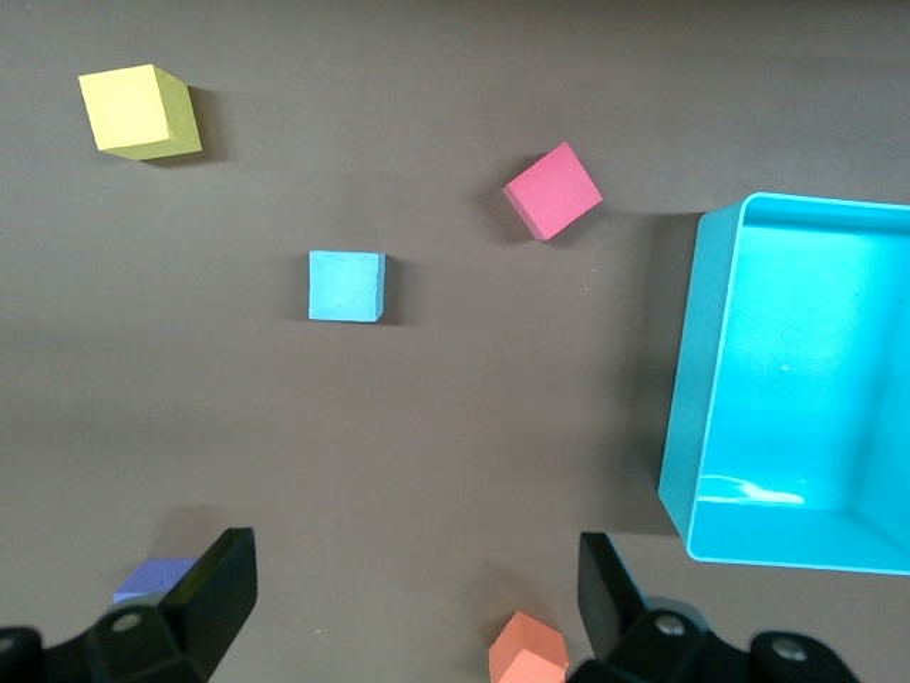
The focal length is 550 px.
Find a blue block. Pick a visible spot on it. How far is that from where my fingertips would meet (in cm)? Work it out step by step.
Where the fingertips would meet: pixel (422, 544), depth ≈ 16.4 cm
Blue block: pixel (346, 278), depth ≈ 48.5 cm
Forward = object depth - fingertip depth = 48.5 - 16.4 = 32.1 cm
Right of the fingertips ≈ -8.8 cm
Down from the fingertips ≈ -11.7 cm
Total distance = √(forward² + right² + down²) = √(32.1² + (-8.8)² + (-11.7)²) = 35.3 cm
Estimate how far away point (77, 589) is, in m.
0.604
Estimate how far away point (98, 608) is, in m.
0.607
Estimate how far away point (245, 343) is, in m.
0.554
